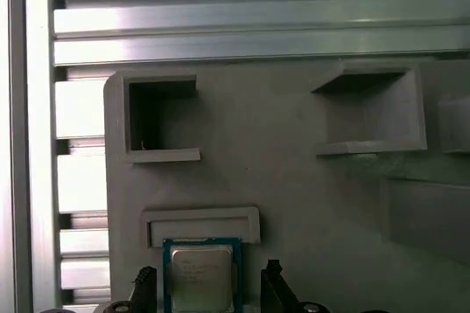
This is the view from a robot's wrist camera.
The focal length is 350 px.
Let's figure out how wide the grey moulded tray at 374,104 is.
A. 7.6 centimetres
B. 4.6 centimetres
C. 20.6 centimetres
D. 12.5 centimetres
B. 4.6 centimetres
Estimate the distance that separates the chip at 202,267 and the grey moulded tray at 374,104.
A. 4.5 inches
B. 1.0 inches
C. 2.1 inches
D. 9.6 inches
A. 4.5 inches
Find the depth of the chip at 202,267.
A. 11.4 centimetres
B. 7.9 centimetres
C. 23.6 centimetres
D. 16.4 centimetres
D. 16.4 centimetres
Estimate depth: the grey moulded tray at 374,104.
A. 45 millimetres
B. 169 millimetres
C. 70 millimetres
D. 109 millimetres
B. 169 millimetres
